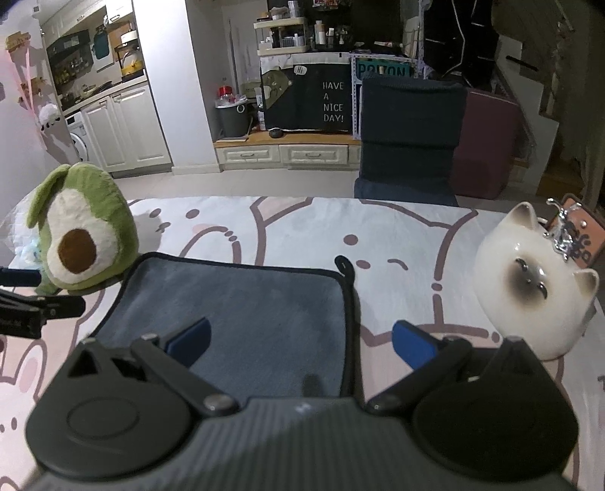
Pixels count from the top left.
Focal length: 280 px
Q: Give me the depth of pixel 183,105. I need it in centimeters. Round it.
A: around 173 cm
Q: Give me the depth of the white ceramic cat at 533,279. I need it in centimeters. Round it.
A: around 21 cm
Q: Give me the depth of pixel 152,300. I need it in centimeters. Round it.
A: around 31 cm
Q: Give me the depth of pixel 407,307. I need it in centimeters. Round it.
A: around 30 cm
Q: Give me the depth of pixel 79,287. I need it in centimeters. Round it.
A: around 33 cm
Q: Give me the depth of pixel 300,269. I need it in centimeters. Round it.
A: around 34 cm
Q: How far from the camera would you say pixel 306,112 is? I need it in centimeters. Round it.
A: around 179 cm
